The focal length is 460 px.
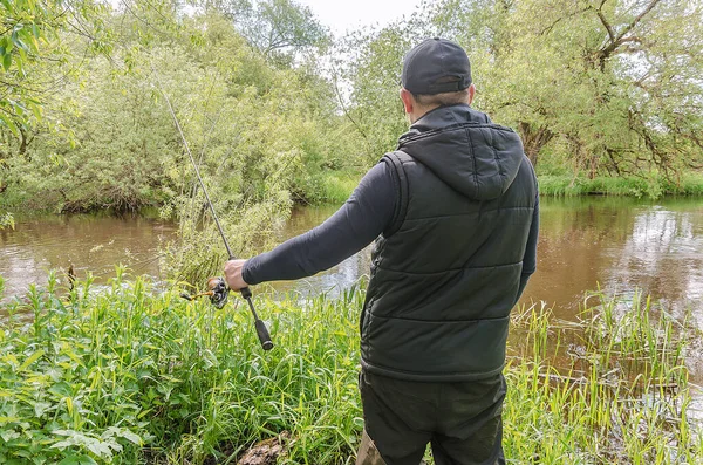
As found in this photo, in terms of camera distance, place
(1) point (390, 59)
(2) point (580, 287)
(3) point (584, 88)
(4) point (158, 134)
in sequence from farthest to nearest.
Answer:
(4) point (158, 134)
(3) point (584, 88)
(1) point (390, 59)
(2) point (580, 287)

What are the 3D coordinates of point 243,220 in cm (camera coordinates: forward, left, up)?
(729, 172, 19)

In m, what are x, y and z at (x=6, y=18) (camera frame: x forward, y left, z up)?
(2.52, 1.89, 1.17)

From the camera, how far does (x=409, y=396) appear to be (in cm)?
147

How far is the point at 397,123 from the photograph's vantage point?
9008 millimetres

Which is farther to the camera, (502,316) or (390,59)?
(390,59)

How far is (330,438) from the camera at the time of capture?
8.29ft

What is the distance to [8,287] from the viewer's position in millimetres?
7254

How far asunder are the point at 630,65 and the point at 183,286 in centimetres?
1241

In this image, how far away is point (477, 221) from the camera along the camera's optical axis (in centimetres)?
138

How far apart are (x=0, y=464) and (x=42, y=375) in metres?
0.32

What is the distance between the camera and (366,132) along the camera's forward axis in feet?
33.4

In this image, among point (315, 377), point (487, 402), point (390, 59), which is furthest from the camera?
point (390, 59)

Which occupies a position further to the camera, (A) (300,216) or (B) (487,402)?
(A) (300,216)

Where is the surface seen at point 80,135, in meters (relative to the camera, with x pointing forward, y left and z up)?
(14.27, 8.42, 3.02)

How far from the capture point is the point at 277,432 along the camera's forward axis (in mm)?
2596

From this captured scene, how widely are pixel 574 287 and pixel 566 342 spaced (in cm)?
285

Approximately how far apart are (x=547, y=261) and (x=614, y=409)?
683cm

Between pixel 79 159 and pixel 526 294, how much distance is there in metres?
13.8

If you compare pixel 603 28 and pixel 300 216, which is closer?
pixel 603 28

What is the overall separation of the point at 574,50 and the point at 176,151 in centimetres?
1191

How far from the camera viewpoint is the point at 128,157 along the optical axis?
1459 centimetres

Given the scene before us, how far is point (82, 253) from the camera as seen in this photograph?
1005 centimetres
